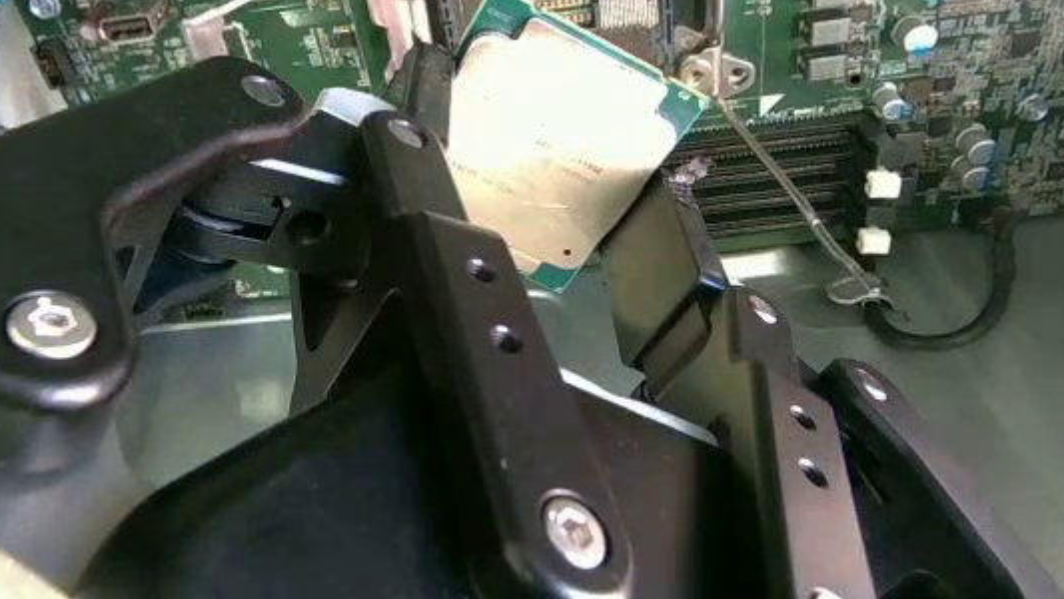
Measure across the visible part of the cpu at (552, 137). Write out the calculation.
Real size: about 4.5 cm
Opposite edges: (453, 60), (634, 201)
Size in the image = sqrt((634 - 453)^2 + (201 - 60)^2) = 229 px
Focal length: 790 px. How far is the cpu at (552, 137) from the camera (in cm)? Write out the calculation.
Distance from the camera = focal length * real size / size in the image = 790 * 4.5 / 229 = 15.5 cm
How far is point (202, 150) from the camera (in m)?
0.089
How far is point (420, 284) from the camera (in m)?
0.082
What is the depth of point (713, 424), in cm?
9.9
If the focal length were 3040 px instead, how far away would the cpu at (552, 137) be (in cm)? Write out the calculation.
Distance from the camera = focal length * real size / size in the image = 3040 * 4.5 / 229 = 59.7 cm
